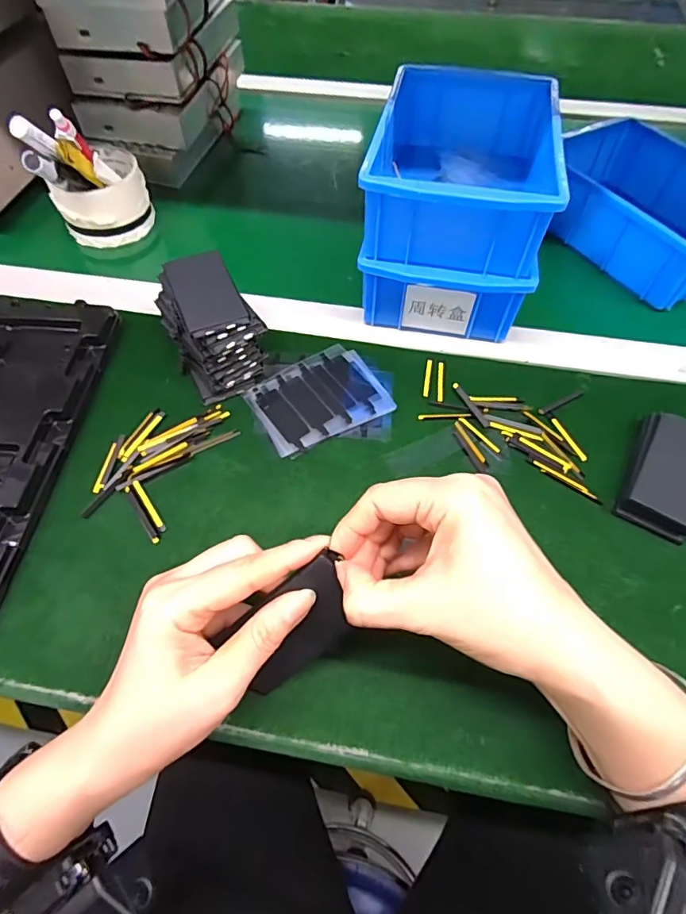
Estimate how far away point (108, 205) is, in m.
0.448
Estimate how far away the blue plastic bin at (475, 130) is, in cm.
38.9
